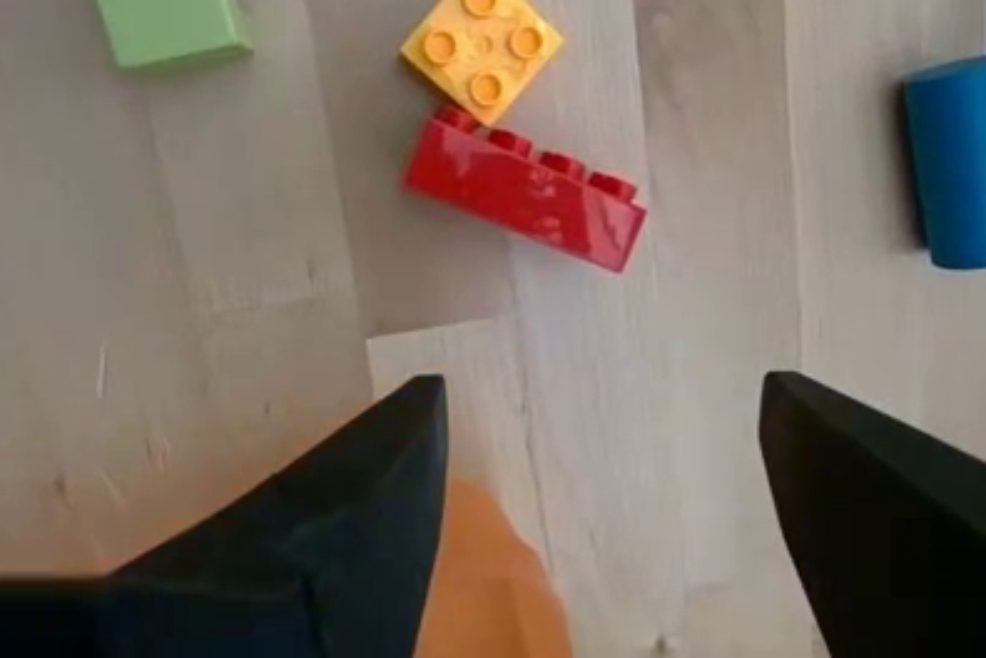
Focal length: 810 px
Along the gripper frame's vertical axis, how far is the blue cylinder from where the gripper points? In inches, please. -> Up by 0.3 inches
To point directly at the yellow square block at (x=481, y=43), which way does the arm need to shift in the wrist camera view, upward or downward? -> Up
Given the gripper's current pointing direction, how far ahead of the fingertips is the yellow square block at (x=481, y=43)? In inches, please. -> 5.1 inches
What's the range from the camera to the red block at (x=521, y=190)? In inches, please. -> 8.4 inches
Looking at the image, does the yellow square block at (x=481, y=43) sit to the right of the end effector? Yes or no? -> No
